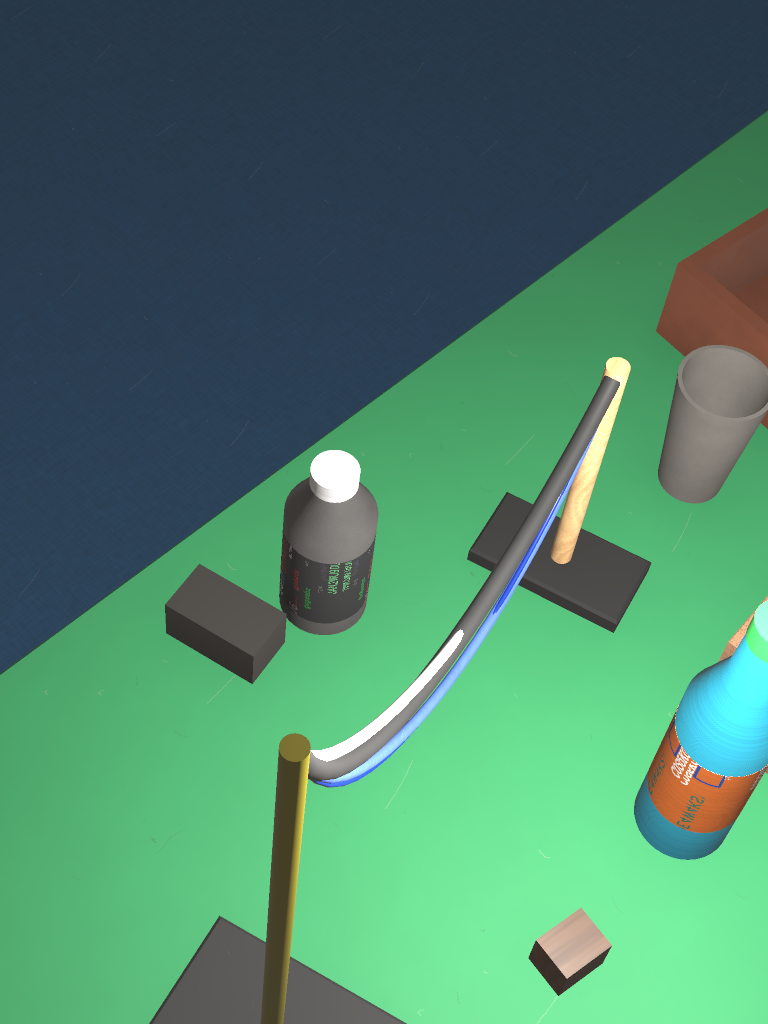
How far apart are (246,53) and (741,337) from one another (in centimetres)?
133.2

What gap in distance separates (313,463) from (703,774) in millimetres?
290

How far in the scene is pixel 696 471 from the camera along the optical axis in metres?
1.15

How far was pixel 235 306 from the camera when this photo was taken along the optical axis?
2.08 meters

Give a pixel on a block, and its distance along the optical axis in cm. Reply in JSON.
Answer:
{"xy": [225, 623], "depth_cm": 106.0}

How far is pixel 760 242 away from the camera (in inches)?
49.95

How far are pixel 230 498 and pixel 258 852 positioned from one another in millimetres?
929

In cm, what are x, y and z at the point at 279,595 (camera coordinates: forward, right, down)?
(111.2, -6.9, 5.5)

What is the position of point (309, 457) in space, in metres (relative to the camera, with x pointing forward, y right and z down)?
(1.185, -0.053, -0.039)

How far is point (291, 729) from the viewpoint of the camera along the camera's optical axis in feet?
3.48

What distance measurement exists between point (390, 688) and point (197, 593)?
0.455 feet

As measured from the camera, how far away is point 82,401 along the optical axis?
6.467 ft

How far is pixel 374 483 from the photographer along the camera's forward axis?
117.6cm

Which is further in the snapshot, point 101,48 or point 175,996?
point 101,48

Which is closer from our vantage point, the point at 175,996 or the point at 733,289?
the point at 175,996

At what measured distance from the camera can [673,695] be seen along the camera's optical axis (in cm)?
109.8

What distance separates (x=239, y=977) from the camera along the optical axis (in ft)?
3.12

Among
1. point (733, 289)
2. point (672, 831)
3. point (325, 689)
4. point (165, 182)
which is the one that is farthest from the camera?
point (165, 182)
